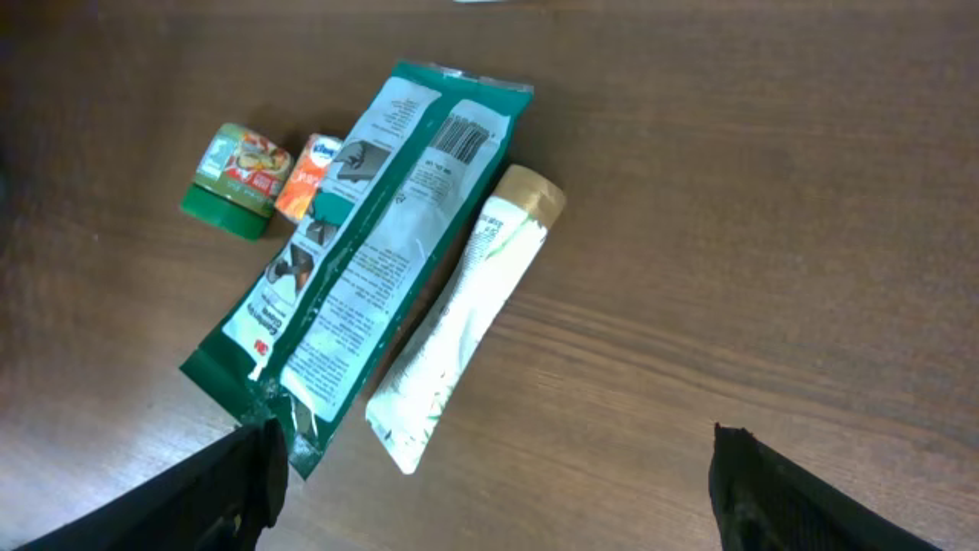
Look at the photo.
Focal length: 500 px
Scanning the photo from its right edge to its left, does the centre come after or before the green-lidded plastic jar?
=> Before.
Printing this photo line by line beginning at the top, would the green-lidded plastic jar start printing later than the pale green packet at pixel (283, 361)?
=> No.
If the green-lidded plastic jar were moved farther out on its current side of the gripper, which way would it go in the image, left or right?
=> Left.
